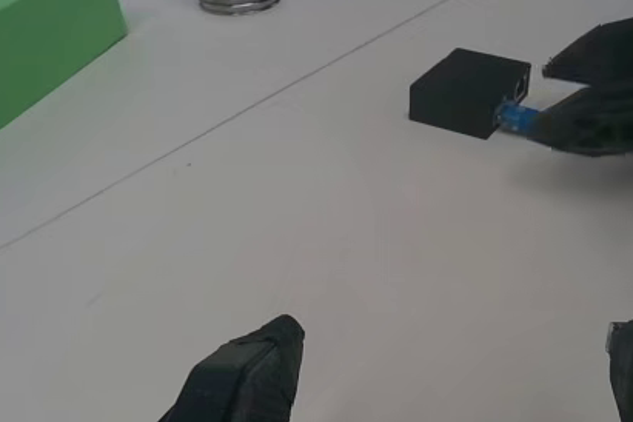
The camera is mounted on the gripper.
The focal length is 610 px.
For the box located at [468, 88], the width is 0.051 m.
